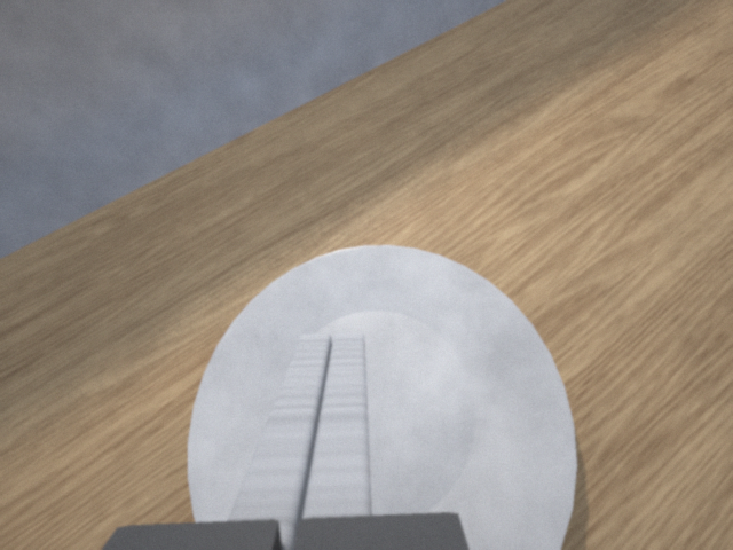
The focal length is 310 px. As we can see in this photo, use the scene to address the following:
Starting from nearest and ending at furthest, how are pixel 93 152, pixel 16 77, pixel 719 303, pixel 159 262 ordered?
1. pixel 719 303
2. pixel 159 262
3. pixel 16 77
4. pixel 93 152

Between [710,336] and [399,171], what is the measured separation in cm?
28.0

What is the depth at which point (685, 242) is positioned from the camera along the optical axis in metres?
0.254

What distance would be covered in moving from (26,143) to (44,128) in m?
0.029

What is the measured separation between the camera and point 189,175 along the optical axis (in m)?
0.374

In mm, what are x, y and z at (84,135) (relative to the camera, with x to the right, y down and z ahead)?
(-385, -190, 430)

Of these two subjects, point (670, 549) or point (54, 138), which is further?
point (54, 138)

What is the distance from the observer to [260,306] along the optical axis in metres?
0.247

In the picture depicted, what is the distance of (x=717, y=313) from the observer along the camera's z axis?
0.223 metres

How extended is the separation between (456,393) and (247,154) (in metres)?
0.350

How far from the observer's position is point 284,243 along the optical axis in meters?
0.304

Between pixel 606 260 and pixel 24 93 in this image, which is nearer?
pixel 606 260

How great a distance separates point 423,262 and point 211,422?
0.187 meters

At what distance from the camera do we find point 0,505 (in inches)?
8.49

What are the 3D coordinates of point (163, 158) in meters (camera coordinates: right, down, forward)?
(-0.327, -0.187, 0.505)

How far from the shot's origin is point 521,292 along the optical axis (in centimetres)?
24.9

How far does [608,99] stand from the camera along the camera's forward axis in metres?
0.354

